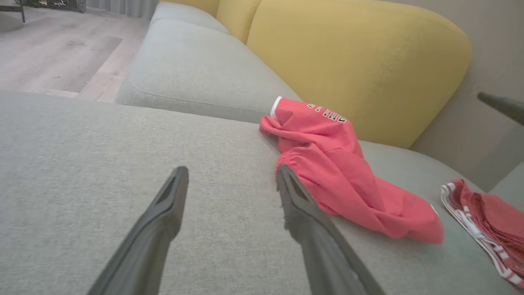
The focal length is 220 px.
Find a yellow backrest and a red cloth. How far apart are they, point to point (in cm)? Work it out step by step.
Yellow backrest: at (370, 56), depth ≈ 57.4 cm
Red cloth: at (319, 148), depth ≈ 26.3 cm
Gap in the image plane ≈ 35.7 cm
Depth gap = 57.4 - 26.3 = 31.1 cm
Total distance = sqrt(gap in the image plane^2 + depth gap^2) = sqrt(35.7^2 + 31.1^2) = 47.3 cm
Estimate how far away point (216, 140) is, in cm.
33.1
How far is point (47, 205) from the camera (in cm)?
18.2
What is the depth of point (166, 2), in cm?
220.9
